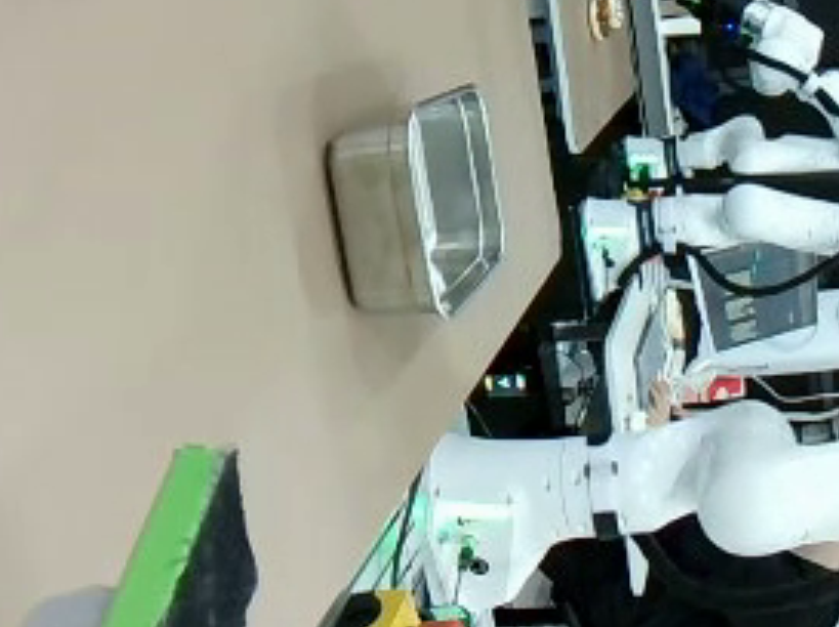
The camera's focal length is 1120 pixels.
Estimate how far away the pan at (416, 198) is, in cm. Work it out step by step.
Real size ≈ 11.4 cm
Opposite edges: (402, 114), (431, 315)
Size in pixels = sqrt((431 - 402)^2 + (315 - 114)^2) = 203 px
Depth = focal length * real size / size in pixels = 1120 * 11.4 / 203 = 62.9 cm
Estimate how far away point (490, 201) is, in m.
0.787
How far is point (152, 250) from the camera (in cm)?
43.0
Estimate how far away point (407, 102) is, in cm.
77.8
